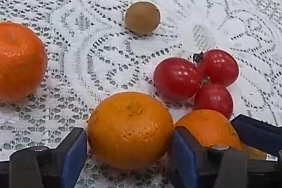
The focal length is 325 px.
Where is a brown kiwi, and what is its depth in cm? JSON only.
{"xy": [142, 17], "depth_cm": 24.3}
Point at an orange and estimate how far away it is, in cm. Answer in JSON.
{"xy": [129, 130], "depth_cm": 14.0}
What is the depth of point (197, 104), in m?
0.214
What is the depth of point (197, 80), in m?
0.215
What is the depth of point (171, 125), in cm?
15.1
